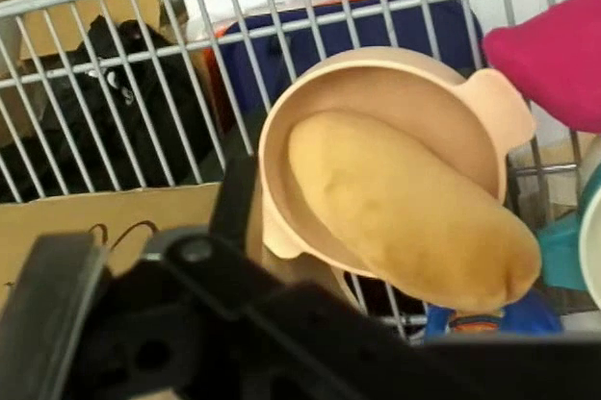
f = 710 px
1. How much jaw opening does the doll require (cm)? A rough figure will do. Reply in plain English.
Somewhere near 6 cm.
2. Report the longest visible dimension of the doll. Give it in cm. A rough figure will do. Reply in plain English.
Best guess, 13 cm.
